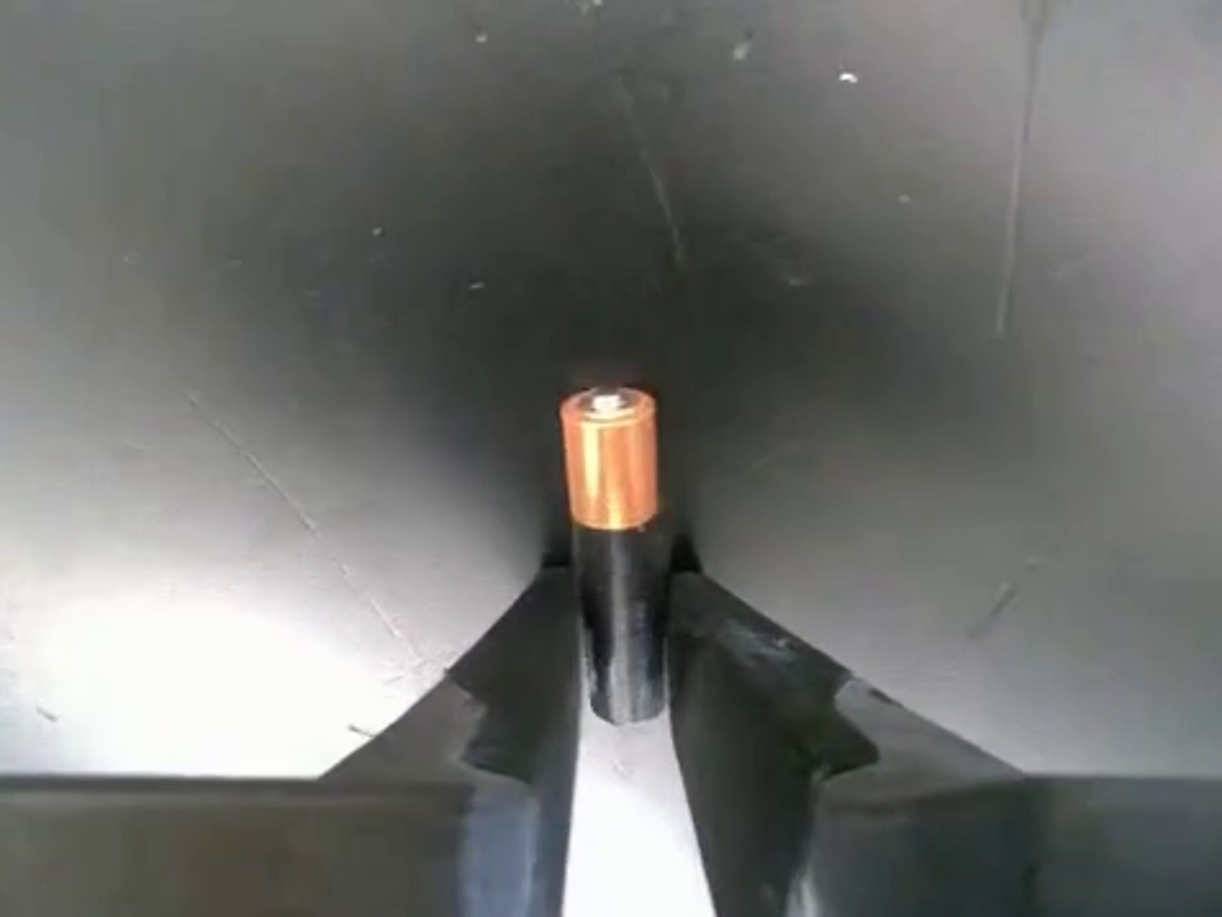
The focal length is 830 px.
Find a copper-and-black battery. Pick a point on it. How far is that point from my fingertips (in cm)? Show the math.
Where the fingertips would meet: pixel (615, 611), depth ≈ 10.9 cm
Copper-and-black battery: pixel (612, 461), depth ≈ 9.3 cm
Ahead = object depth - fingertip depth = 9.3 - 10.9 = -1.6 cm
Right of the fingertips ≈ -0.2 cm
Down from the fingertips ≈ -1.9 cm
Straight-line distance = sqrt(ahead^2 + right^2 + down^2) = sqrt((-1.6)^2 + (-0.2)^2 + (-1.9)^2) = 2.5 cm
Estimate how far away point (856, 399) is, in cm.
9.3
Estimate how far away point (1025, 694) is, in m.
0.112
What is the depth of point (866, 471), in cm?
9.7
